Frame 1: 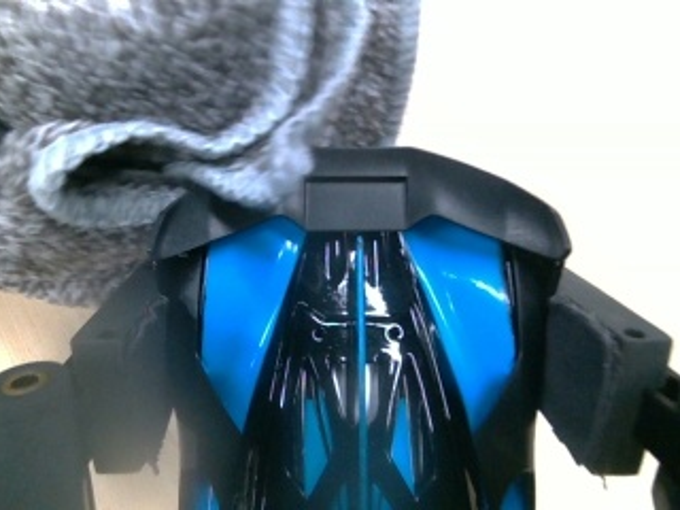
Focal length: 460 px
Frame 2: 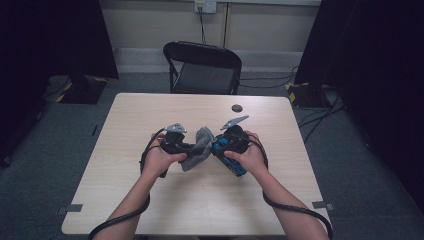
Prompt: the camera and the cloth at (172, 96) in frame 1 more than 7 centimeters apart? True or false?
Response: true

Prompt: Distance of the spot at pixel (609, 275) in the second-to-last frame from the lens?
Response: around 18.6 centimeters

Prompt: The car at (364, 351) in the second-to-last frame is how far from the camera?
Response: around 7.4 centimeters

